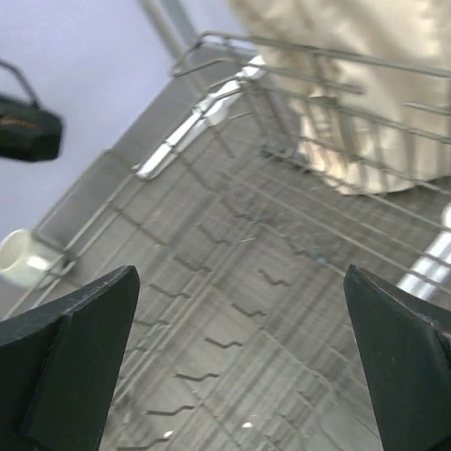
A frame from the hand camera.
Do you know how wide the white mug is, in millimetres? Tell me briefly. Best guess: 106mm.
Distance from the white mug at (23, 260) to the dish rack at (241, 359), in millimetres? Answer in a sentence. The distance is about 395mm.
